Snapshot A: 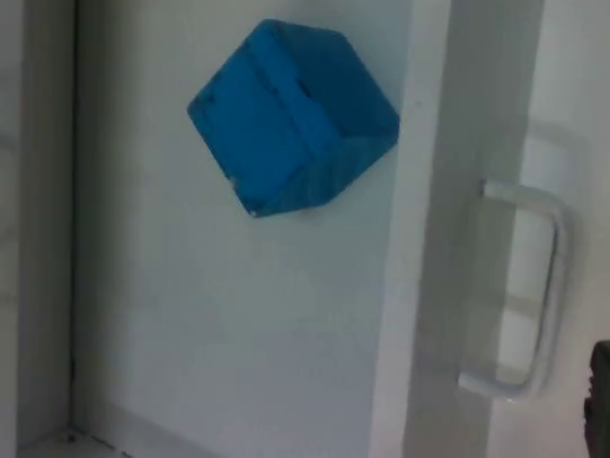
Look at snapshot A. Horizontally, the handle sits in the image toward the right.
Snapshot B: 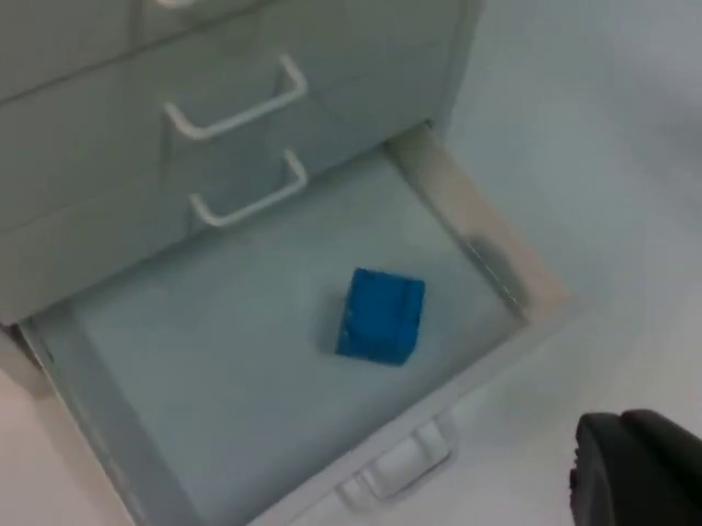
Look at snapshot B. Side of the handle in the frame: left.
